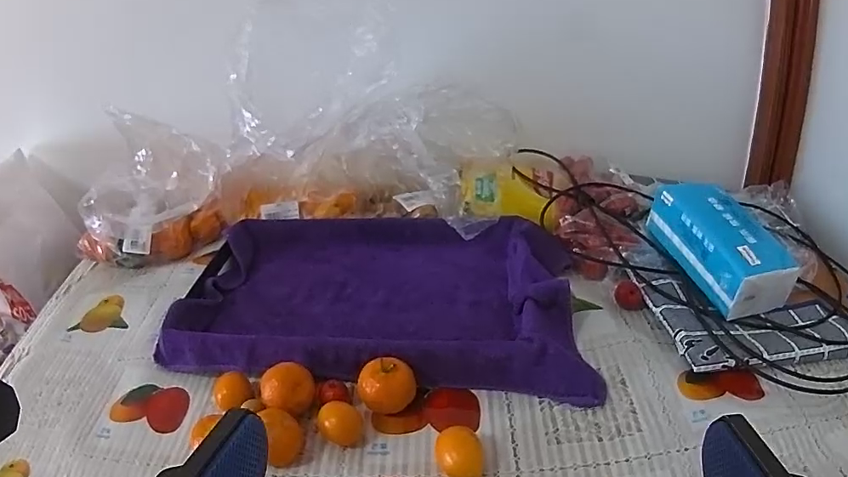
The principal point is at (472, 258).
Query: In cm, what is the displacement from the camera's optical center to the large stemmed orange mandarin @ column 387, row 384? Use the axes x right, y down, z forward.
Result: (-7.1, 8.6, 36.9)
